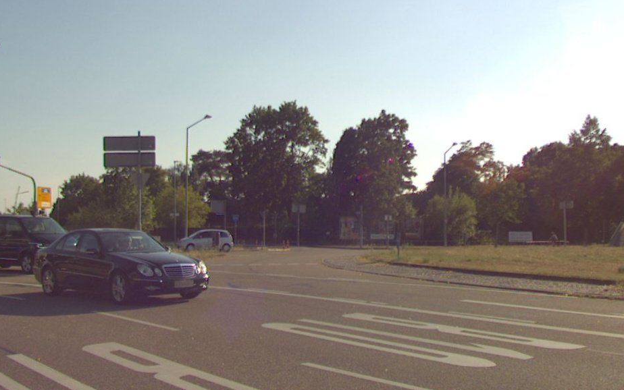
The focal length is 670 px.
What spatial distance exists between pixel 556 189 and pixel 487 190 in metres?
6.60

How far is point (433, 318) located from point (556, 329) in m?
1.96

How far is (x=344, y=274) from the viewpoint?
2110 centimetres

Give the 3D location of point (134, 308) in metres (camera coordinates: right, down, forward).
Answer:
(-3.25, 2.02, 12.20)

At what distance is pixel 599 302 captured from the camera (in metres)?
12.9

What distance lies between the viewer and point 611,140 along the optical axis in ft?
229

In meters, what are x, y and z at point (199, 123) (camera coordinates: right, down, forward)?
(-8.90, -5.43, 52.88)

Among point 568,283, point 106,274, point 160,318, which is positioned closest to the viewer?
point 160,318

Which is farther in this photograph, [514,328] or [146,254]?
[146,254]

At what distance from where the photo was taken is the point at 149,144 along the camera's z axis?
85.9ft

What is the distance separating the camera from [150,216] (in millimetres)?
59406

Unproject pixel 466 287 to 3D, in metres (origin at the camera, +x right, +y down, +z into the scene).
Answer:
(3.66, 2.13, 16.15)

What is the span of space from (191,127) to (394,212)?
33.3 meters

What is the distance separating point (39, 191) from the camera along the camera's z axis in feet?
157

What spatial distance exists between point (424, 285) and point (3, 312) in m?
9.55

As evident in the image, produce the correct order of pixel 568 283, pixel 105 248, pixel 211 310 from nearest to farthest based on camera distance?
pixel 211 310 < pixel 105 248 < pixel 568 283

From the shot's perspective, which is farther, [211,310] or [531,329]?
[211,310]

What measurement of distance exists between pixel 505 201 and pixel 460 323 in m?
60.6

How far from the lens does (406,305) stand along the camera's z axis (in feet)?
41.2

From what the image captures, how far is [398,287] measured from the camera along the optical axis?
1643cm

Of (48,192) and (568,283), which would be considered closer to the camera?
(568,283)

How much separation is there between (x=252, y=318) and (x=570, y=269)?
1238cm

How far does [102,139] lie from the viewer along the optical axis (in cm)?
2594
